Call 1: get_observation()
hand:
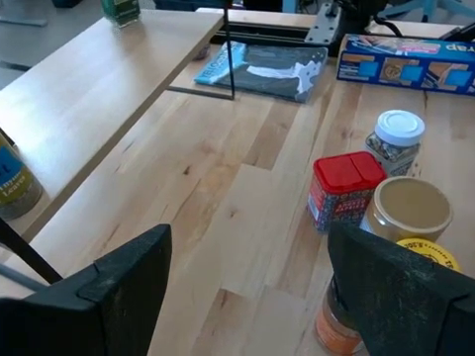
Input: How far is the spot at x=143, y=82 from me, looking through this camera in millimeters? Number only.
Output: 355
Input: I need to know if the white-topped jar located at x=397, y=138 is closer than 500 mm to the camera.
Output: yep
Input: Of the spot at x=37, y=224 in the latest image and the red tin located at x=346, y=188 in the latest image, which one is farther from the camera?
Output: red tin located at x=346, y=188 in the latest image
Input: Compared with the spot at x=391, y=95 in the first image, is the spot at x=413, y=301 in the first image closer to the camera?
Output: yep
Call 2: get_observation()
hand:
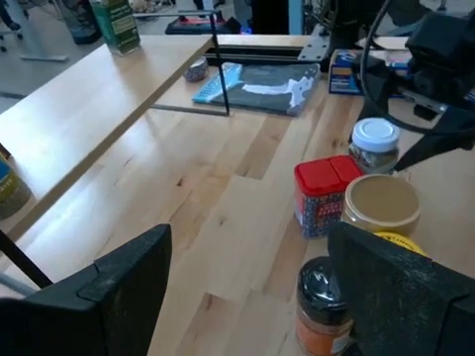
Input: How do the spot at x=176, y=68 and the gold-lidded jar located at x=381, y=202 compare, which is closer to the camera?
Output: gold-lidded jar located at x=381, y=202
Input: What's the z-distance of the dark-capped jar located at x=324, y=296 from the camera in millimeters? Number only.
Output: 227
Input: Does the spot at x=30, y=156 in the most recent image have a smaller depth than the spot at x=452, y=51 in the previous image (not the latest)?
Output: yep
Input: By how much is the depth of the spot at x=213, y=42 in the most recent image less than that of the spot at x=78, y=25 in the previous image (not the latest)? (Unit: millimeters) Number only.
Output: 2383
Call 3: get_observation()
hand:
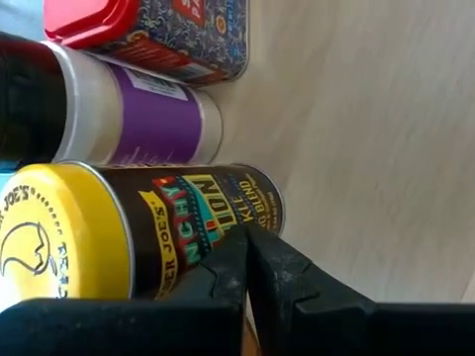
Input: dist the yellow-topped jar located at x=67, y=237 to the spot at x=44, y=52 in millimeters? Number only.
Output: 61
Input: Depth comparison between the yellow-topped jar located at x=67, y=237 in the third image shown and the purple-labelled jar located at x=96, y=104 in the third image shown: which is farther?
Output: purple-labelled jar
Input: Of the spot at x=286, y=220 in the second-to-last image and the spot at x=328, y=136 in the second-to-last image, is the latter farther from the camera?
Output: yep
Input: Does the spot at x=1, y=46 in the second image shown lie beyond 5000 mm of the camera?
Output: nope
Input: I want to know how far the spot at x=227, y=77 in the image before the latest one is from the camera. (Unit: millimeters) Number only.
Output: 684
